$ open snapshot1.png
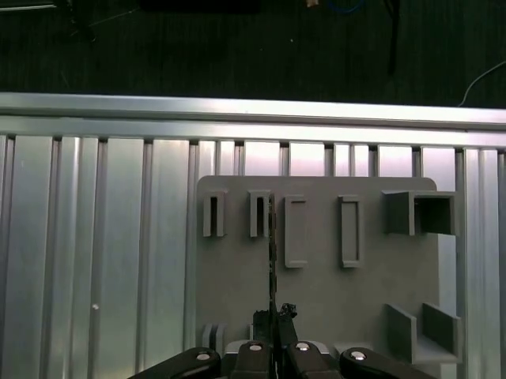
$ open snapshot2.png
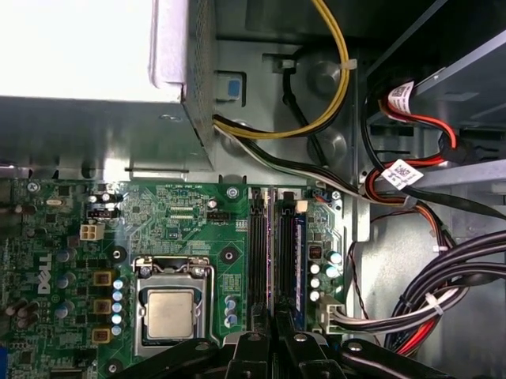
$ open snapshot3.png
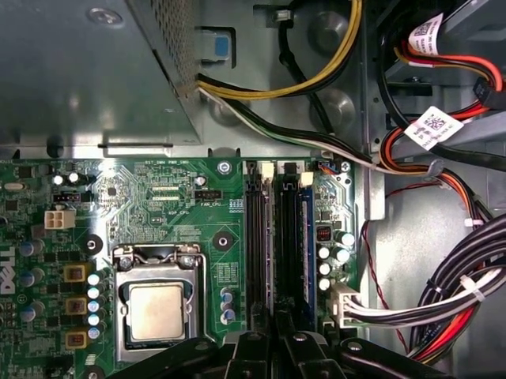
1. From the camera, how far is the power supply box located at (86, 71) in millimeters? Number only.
80
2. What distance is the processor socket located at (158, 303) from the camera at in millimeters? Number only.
176
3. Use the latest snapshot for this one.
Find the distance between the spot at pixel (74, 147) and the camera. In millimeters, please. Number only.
187
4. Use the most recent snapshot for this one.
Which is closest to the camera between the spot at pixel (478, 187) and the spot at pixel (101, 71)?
spot at pixel (101, 71)
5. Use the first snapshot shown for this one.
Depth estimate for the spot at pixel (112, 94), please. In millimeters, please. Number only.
1082
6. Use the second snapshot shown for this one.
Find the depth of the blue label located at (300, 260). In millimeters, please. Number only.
202
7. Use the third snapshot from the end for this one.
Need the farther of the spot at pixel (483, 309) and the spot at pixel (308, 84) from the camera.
spot at pixel (308, 84)
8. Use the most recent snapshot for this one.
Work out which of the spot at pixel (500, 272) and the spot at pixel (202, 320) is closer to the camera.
spot at pixel (500, 272)
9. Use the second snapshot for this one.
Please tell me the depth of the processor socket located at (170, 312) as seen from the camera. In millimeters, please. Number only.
205
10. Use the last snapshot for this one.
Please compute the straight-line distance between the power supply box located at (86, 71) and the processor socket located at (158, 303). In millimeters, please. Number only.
134
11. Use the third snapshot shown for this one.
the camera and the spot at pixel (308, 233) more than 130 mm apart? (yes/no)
Yes
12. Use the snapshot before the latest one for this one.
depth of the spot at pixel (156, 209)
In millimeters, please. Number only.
214
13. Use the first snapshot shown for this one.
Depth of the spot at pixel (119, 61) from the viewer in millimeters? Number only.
1088
